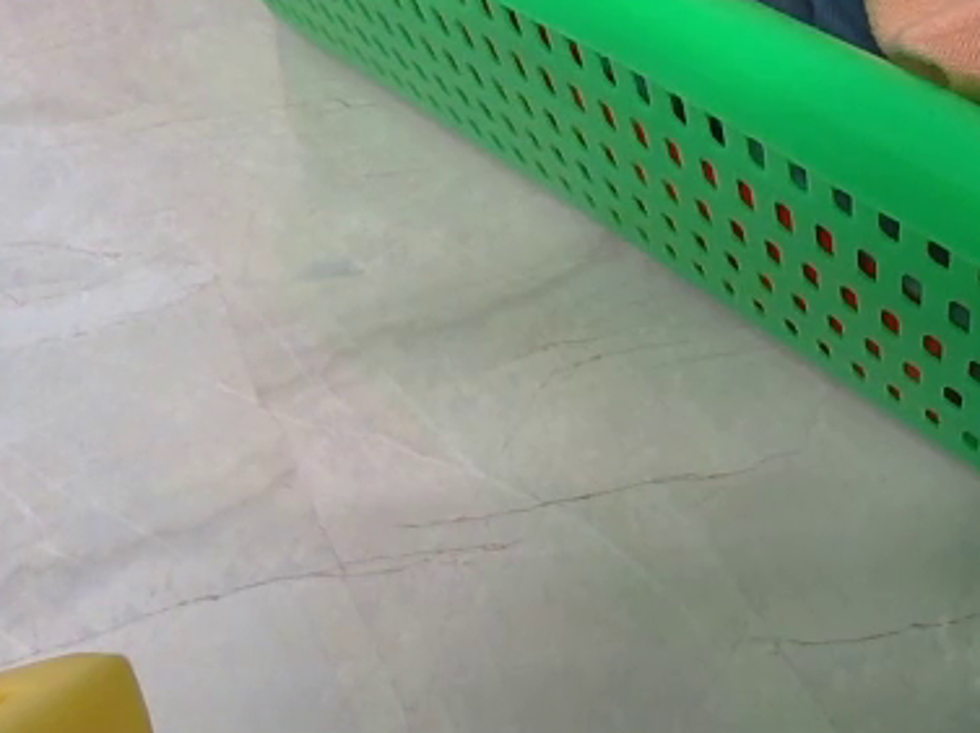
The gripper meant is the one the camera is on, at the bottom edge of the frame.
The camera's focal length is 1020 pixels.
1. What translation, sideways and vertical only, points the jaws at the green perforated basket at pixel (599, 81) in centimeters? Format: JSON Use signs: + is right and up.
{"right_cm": -1, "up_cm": 3}
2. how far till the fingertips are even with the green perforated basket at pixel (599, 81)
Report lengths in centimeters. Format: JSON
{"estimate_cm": 9}
